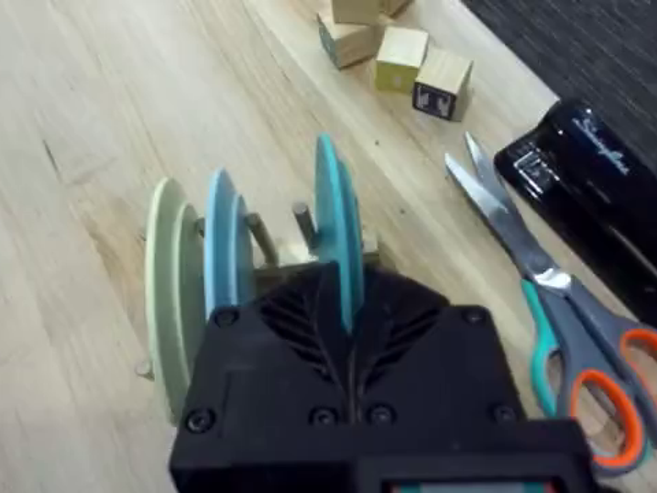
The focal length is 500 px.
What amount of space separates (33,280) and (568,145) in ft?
1.083

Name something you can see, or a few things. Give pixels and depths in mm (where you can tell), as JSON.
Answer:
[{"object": "bright cyan-blue plate", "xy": [340, 225]}, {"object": "pale cream plate", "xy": [166, 296]}, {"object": "black stapler", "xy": [627, 178], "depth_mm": 247}, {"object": "pale blue plate", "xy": [227, 240]}]

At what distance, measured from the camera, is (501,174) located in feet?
1.035

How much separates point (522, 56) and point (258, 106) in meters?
1.290

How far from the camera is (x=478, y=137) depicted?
332 millimetres

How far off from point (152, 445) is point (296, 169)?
7.36 inches

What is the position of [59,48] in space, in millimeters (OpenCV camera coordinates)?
(-209, -154, 395)

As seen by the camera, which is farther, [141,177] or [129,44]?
[129,44]

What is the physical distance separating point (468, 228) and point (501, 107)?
0.308 ft

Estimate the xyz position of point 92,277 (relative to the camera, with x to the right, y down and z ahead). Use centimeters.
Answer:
(-14.9, 1.9, 32.1)

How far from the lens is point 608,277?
0.281 m

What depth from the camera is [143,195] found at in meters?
0.340

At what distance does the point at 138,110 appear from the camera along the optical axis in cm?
36.6

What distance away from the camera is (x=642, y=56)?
4.487 feet

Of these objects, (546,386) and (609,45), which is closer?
(546,386)

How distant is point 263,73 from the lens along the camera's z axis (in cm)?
36.8

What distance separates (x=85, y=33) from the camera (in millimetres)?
399

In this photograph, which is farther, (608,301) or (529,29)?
(529,29)
